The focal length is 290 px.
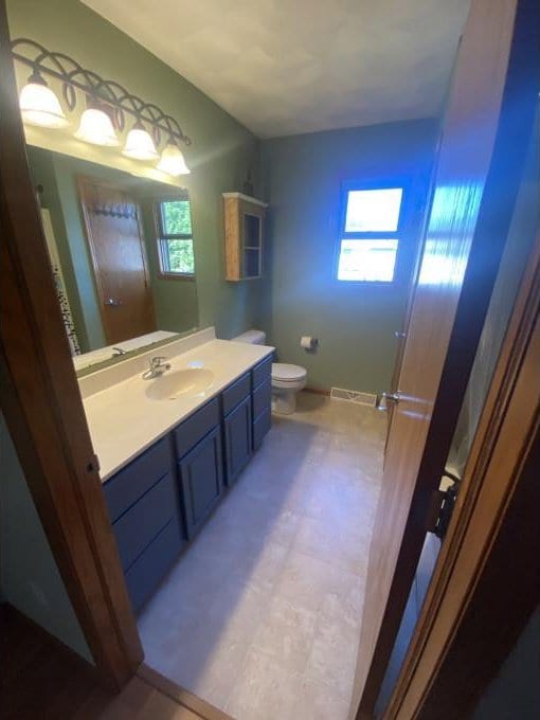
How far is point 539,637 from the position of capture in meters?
0.38

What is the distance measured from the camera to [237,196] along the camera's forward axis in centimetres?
223

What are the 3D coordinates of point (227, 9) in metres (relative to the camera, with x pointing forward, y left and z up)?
(1.27, 0.19, 1.52)

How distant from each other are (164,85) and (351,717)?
2889 mm

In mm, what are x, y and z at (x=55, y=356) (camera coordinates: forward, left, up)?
(665, 485, 8)

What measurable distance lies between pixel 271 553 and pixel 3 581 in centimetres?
114

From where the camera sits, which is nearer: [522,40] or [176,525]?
[522,40]

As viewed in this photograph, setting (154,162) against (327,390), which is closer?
(154,162)

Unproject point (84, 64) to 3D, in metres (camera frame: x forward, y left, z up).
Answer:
(1.26, 0.80, 1.27)

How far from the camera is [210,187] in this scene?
2.14m

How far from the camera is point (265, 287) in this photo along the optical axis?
10.1 ft

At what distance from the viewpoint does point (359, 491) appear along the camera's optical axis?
193 centimetres

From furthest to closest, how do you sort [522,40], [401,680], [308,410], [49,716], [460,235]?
[308,410] → [49,716] → [401,680] → [460,235] → [522,40]

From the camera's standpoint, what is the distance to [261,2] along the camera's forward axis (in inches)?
48.8

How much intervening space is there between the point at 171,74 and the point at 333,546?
2.78 m

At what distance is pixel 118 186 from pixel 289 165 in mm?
1707

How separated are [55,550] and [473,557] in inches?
39.2

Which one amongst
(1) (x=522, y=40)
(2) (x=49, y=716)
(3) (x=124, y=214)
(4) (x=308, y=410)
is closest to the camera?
(1) (x=522, y=40)

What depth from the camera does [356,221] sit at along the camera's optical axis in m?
2.63

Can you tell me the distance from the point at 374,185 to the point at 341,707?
311 cm

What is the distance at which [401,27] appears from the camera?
1.37 meters

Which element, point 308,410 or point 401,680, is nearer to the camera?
point 401,680

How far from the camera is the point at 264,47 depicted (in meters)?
1.50
